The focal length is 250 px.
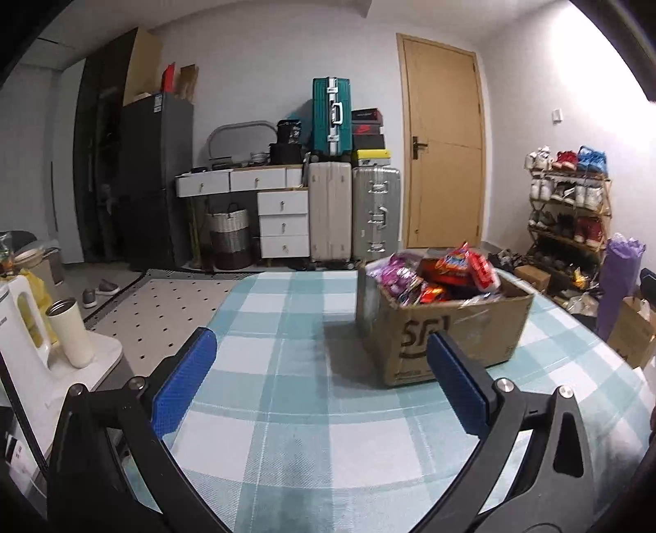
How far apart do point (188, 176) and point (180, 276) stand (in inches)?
28.77

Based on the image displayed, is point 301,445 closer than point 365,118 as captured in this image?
Yes

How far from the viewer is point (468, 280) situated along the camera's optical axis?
0.304 m

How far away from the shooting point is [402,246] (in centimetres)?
229.3

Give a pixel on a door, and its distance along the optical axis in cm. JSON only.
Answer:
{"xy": [443, 140], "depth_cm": 199.7}

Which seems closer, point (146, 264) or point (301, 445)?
point (301, 445)

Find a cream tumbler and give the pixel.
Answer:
(72, 332)

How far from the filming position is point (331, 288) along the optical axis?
521 mm

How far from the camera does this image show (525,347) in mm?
275

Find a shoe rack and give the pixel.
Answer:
(570, 205)

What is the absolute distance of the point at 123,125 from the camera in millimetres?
1314

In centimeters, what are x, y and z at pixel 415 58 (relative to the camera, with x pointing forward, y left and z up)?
(172.1, -90.1, 190.3)

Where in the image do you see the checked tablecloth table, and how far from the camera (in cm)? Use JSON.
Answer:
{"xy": [295, 369], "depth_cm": 29.1}

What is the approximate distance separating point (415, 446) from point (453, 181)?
2.466 metres

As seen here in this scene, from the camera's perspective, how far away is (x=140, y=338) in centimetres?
95.4

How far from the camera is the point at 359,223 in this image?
172.0 centimetres

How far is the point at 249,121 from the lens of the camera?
185.1 cm

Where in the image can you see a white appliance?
[21, 328]

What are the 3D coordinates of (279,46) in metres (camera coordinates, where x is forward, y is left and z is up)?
(1.637, 0.370, 1.885)

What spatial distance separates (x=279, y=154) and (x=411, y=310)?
162.8cm

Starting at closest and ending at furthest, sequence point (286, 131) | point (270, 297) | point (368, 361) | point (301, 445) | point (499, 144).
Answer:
point (301, 445)
point (368, 361)
point (270, 297)
point (286, 131)
point (499, 144)

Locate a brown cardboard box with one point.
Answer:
(447, 324)

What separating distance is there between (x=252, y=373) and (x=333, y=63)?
2353mm
